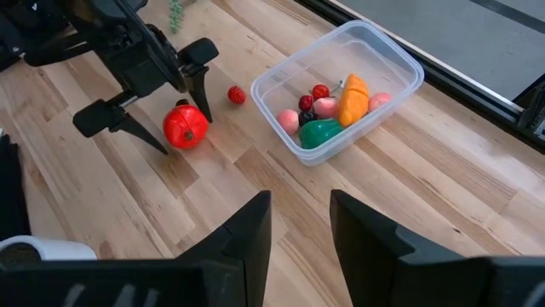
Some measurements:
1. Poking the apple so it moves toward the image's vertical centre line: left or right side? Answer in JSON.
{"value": "left"}
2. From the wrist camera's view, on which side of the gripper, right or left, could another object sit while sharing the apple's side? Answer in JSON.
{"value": "left"}
